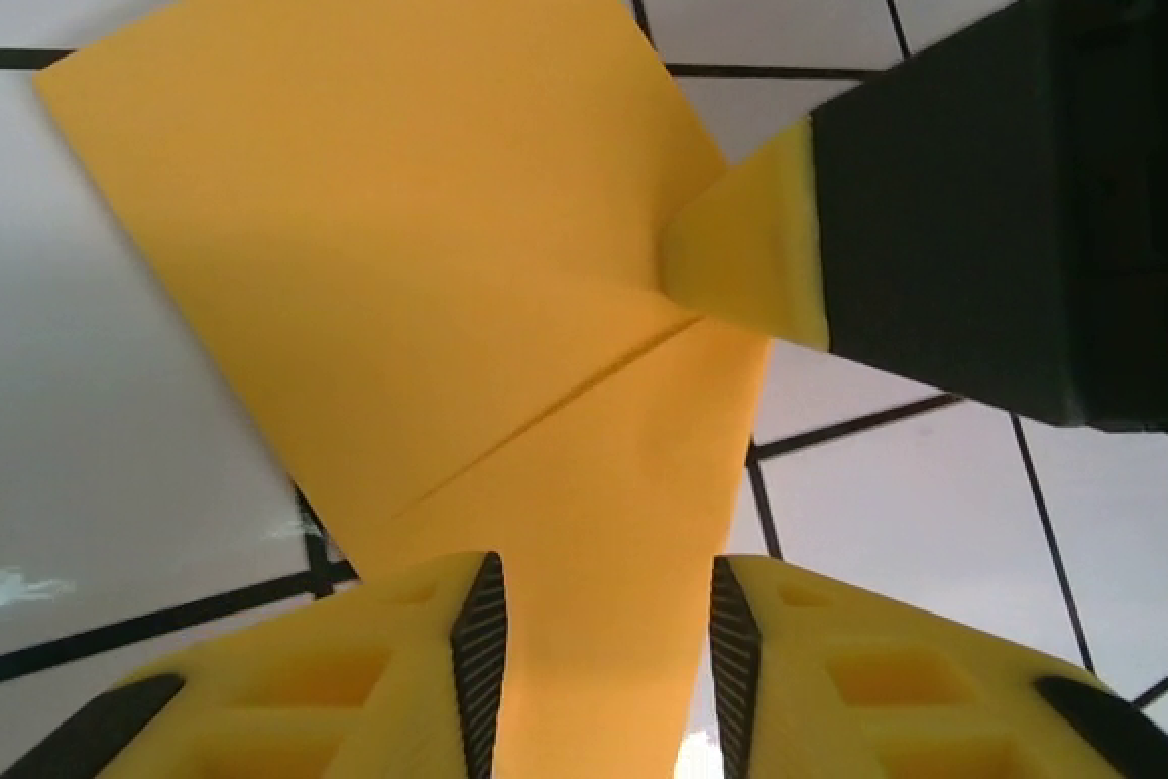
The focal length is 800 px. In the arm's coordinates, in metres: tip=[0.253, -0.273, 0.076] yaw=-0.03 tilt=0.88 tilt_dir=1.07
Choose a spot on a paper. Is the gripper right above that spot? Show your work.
Paper: at (402, 154)
Where the gripper would land: (435, 570)
Gap right in the image: about -0.015 m
Gap up in the image: about 0.079 m
Image right, in the arm's axes = (cos(yaw), sin(yaw)) = (cos(-0.03), sin(-0.03)) = (1.000, -0.030)
Image up, in the arm's axes = (-sin(yaw), cos(yaw)) = (0.030, 1.000)
Move = gap right * image right + gap up * image up = -0.015 * (1.000, -0.030) + 0.079 * (0.030, 1.000) = (-0.013, 0.079) m
Target = tip + move = (0.253, -0.273) + (-0.013, 0.079) = (0.240, -0.194) m
Distance to move = sqrt((-0.013)^2 + 0.079^2) = 0.080 m
Lined up (within 0.02 m)? 0.080 >= 0.02, so no
